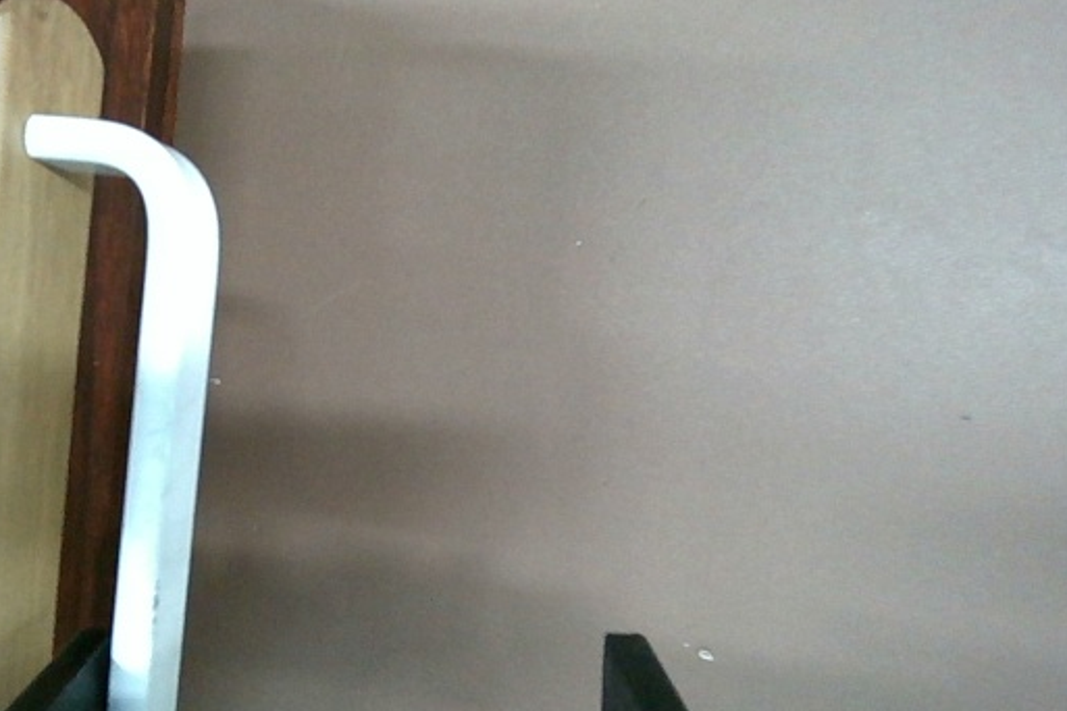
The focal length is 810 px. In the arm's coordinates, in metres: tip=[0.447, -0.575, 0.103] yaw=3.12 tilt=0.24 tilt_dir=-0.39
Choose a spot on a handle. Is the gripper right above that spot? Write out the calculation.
Handle: pixel (163, 466)
Going straight down, the gripper lands at: (462, 552)
Error right in the picture ≈ -0.022 m
Error up in the picture ≈ 0.048 m
Picture right, in the arm's axes = (cos(yaw), sin(yaw)) = (cos(3.12), sin(3.12)) = (-1.000, 0.022)
Picture up, in the arm's axes = (-sin(yaw), cos(yaw)) = (-0.022, -1.000)
Move = error right · picture right + error up · picture up = -0.022 · (-1.000, 0.022) + 0.048 · (-0.022, -1.000) = (0.021, -0.048) m
Goal = tip + move = (0.447, -0.575) + (0.021, -0.048) = (0.468, -0.623) m
Length of the move = √(0.021² + (-0.048)²) = 0.052 m
Lined up (within 0.02 m)? 0.052 ≥ 0.02, so no
